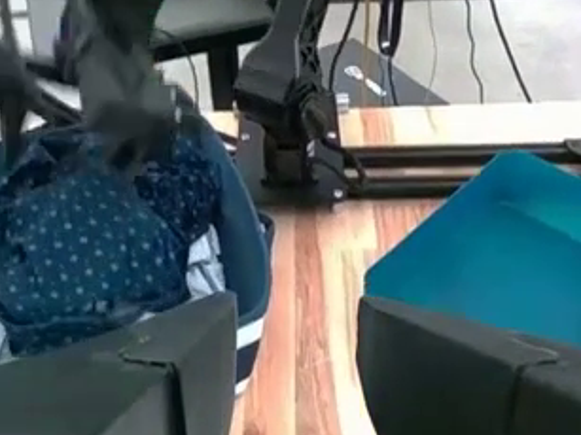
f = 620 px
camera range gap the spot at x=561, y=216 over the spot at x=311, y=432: 15.6 cm.
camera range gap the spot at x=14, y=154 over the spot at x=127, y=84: 10.1 cm.
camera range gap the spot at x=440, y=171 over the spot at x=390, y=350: 64.4 cm.
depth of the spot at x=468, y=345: 7.5 cm.
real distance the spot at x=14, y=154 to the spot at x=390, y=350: 47.5 cm.
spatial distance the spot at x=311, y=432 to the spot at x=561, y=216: 35.5 cm.
